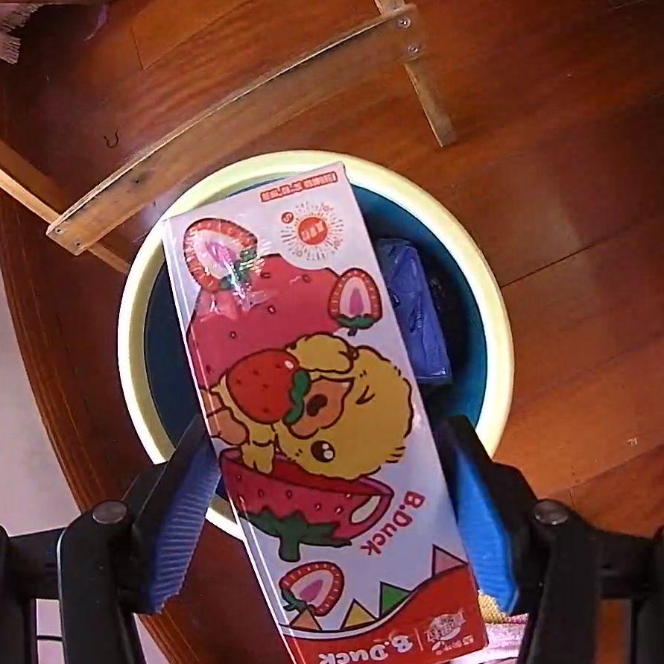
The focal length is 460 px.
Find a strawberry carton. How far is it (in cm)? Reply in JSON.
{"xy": [297, 357], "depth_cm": 11.3}
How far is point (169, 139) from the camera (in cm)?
35.5
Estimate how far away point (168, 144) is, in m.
0.36
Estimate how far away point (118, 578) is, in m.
0.06
